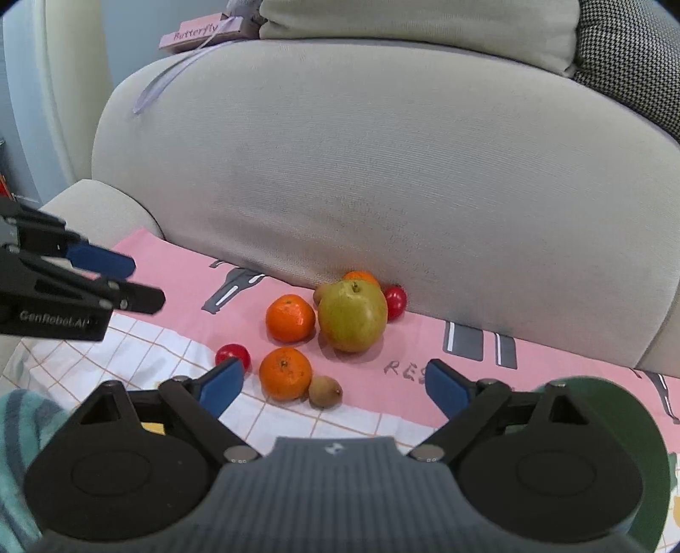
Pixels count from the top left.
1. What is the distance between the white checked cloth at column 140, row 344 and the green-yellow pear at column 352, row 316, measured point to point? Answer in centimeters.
21.5 cm
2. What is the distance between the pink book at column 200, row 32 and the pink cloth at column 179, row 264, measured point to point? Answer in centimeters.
37.2 cm
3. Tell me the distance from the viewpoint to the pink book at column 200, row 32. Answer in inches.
13.6 in
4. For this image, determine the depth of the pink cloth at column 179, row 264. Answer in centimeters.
37.8 cm
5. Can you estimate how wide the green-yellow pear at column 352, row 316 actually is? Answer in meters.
0.059 m
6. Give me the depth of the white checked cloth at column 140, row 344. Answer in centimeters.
27.6 cm
